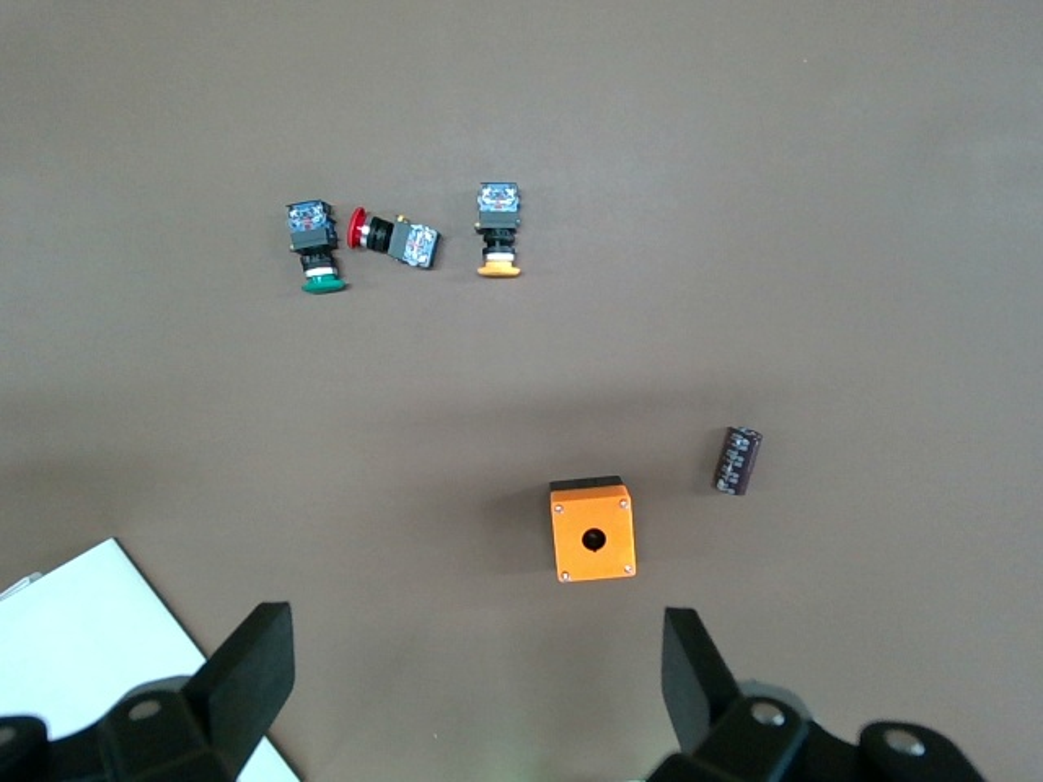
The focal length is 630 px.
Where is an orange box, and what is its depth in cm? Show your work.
Location: (592, 509)
Endpoints: (588, 479), (596, 578)
Apparent size = √((596 − 588)² + (578 − 479)²) = 99 px
Physical size ≈ 9.3 cm
Distance = focal length × physical size / apparent size = 630 × 9.3 / 99 = 59.2 cm
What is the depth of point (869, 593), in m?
0.645
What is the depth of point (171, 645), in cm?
63.3
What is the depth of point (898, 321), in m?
0.596
